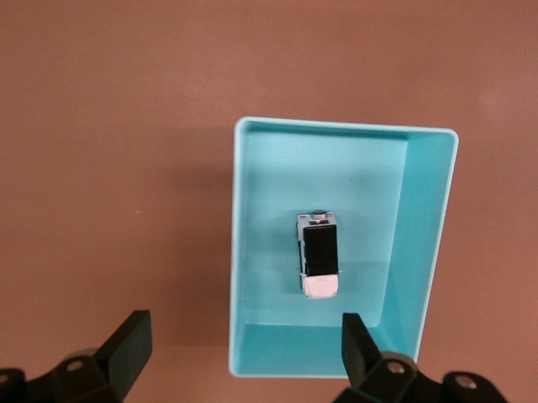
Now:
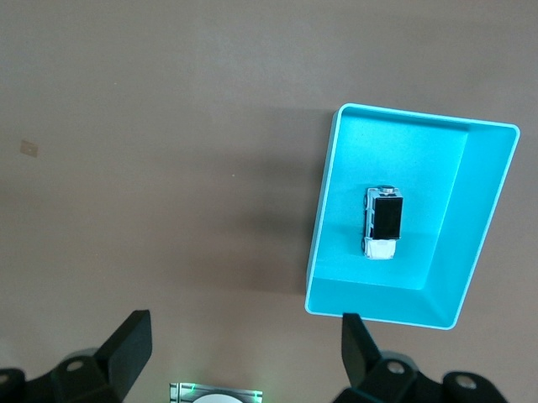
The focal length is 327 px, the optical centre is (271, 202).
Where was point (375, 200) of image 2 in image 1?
[304, 230]
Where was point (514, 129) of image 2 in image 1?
[451, 135]
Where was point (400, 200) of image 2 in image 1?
[333, 227]
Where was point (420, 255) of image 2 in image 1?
[371, 287]
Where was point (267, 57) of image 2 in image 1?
[160, 69]
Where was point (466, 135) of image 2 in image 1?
[405, 144]
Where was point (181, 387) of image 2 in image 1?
out of view
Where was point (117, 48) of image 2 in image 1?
out of view
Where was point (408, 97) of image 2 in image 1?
[332, 105]
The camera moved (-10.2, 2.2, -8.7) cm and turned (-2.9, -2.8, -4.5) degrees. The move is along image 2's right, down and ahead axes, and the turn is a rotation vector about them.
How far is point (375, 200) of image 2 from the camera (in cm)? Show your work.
Same point in image 1: (304, 230)
Lens distortion: small
With the camera's turn undone = (304, 230) rotated by (2.9, 2.8, 4.5) degrees = (318, 217)
Shift in x = 318 - 375 = -57 px
Pixels from centre = 318 - 271 = 47 px
Depth = (focal length * move right - pixels from centre * move ahead) / shift = (327 * (-10.2) - 47 * (-8.7)) / (-57) = (-3335.4 - (-408.9)) / (-57) = -2926.5 / (-57) = 51.3 cm
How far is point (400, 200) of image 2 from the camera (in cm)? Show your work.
Same point in image 1: (333, 227)
Lens distortion: small
With the camera's turn undone = (333, 227) rotated by (2.9, 2.8, 4.5) degrees = (348, 216)
Shift in x = 348 - 400 = -52 px
Pixels from centre = 348 - 271 = 77 px
Depth = (focal length * move right - pixels from centre * move ahead) / shift = (327 * (-10.2) - 77 * (-8.7)) / (-52) = (-3335.4 - (-669.9)) / (-52) = -2665.5 / (-52) = 51.3 cm
